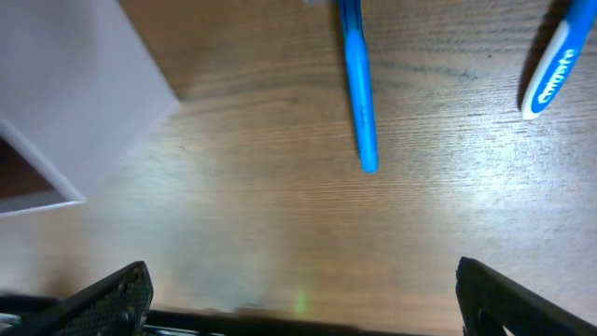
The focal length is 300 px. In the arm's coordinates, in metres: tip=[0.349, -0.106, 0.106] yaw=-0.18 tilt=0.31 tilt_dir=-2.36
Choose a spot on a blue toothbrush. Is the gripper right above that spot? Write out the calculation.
Blue toothbrush: pixel (357, 57)
Spot straight below the gripper: (330, 107)
Gap right in the image ≈ 0.012 m
Gap up in the image ≈ 0.037 m
Image right, in the arm's axes = (cos(yaw), sin(yaw)) = (cos(-0.18), sin(-0.18)) = (0.984, -0.179)
Image up, in the arm's axes = (-sin(yaw), cos(yaw)) = (0.179, 0.984)
Move = gap right × image right + gap up × image up = 0.012 × (0.984, -0.179) + 0.037 × (0.179, 0.984) = (0.018, 0.034) m
Goal = tip + move = (0.349, -0.106) + (0.018, 0.034) = (0.367, -0.072) m
Length of the move = √(0.018² + 0.034²) = 0.038 m
Lined up (within 0.02 m)? 0.038 ≥ 0.02, so no
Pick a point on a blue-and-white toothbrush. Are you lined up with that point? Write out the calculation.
Blue-and-white toothbrush: pixel (562, 51)
Spot straight below the gripper: (330, 107)
Gap right in the image ≈ 0.099 m
Gap up in the image ≈ 0.044 m
Image right, in the arm's axes = (cos(yaw), sin(yaw)) = (cos(-0.18), sin(-0.18)) = (0.984, -0.179)
Image up, in the arm's axes = (-sin(yaw), cos(yaw)) = (0.179, 0.984)
Move = gap right × image right + gap up × image up = 0.099 × (0.984, -0.179) + 0.044 × (0.179, 0.984) = (0.105, 0.026) m
Goal = tip + move = (0.349, -0.106) + (0.105, 0.026) = (0.454, -0.080) m
Length of the move = √(0.105² + 0.026²) = 0.108 m
Lined up (within 0.02 m)? 0.108 ≥ 0.02, so no
